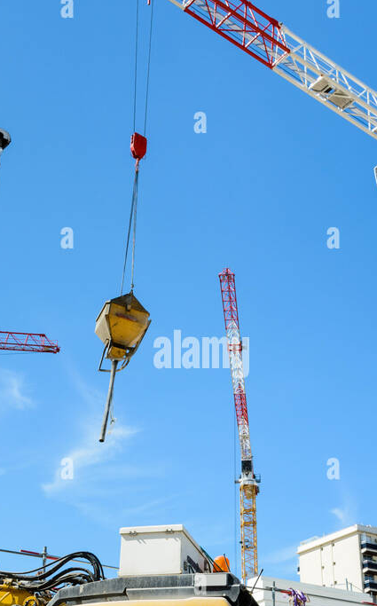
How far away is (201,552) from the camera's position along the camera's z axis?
16735mm

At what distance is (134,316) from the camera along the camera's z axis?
402 inches

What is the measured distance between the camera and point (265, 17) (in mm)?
39282

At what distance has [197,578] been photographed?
5.60 meters

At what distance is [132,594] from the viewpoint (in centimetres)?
557

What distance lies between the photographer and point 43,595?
23.5 ft

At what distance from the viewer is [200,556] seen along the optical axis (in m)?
16.8

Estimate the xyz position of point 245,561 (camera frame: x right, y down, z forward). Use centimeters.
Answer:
(574, 2608, 7712)

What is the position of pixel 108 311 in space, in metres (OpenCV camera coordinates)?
(-1.00, 0.13, 9.99)

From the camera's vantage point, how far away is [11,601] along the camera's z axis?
7169 mm

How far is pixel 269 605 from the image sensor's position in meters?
38.0

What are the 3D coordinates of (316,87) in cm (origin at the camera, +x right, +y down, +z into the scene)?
(643, -1070, 4102)
